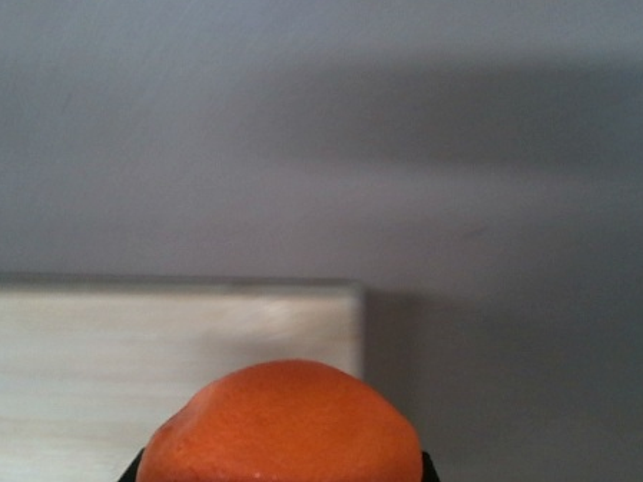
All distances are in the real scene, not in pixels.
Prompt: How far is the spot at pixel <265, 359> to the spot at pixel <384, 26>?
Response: 123 millimeters

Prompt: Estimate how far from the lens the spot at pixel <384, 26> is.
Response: 183 millimeters

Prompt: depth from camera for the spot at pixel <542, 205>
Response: 197 millimeters

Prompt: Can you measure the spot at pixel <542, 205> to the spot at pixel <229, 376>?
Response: 126 millimeters

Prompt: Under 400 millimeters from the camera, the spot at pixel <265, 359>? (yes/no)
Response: yes

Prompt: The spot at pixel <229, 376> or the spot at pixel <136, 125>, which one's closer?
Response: the spot at pixel <229, 376>

